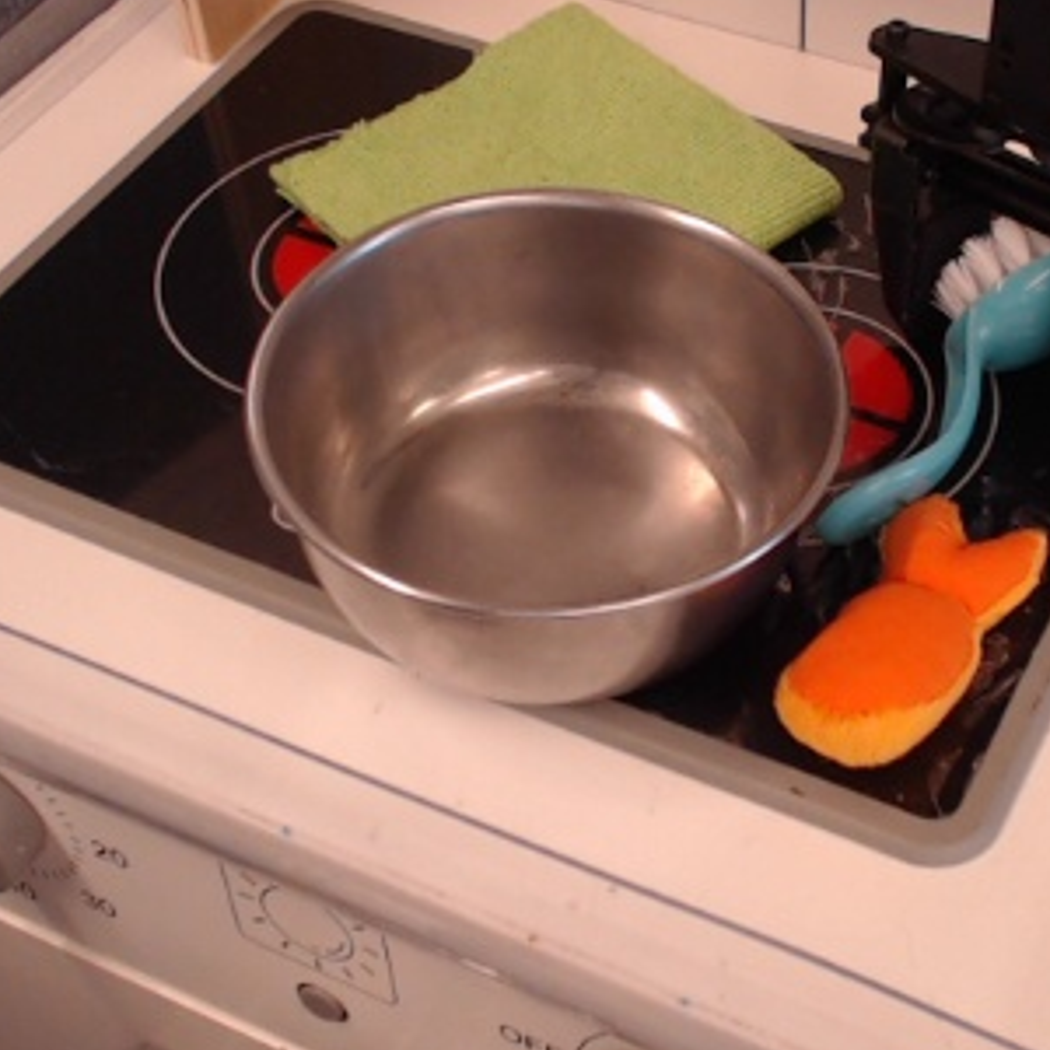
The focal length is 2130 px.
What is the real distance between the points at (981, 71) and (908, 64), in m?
0.02
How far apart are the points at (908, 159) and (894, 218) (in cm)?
1.7
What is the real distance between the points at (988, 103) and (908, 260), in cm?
4.8
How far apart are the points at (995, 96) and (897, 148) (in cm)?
3.1
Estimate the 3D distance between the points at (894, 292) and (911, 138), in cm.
4.0
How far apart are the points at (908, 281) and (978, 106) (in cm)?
5.1
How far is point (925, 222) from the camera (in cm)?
48.2
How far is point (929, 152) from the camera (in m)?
0.47
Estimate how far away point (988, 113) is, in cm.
45.1
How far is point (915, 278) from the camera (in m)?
0.49
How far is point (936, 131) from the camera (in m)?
0.48
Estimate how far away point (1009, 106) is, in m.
0.45
